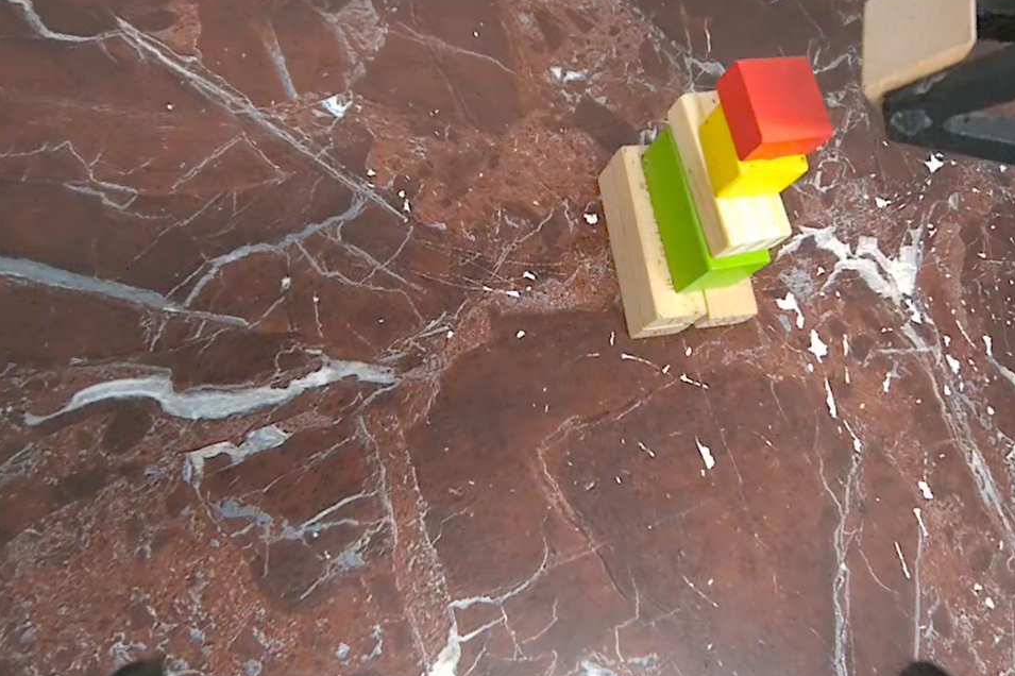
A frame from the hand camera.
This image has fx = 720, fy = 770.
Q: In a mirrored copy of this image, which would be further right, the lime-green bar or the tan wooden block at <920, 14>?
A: The lime-green bar
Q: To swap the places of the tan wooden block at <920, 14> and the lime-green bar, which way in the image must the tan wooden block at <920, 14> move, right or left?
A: Left
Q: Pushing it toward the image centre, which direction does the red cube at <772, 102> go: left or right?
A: Left
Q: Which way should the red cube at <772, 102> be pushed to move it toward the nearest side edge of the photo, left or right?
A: Right
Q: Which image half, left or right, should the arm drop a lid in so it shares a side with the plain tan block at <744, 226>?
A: Right
